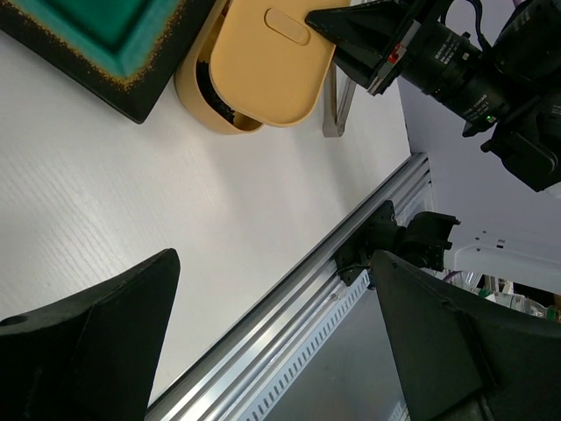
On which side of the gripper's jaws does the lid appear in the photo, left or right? Left
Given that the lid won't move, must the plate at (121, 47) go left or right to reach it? Right
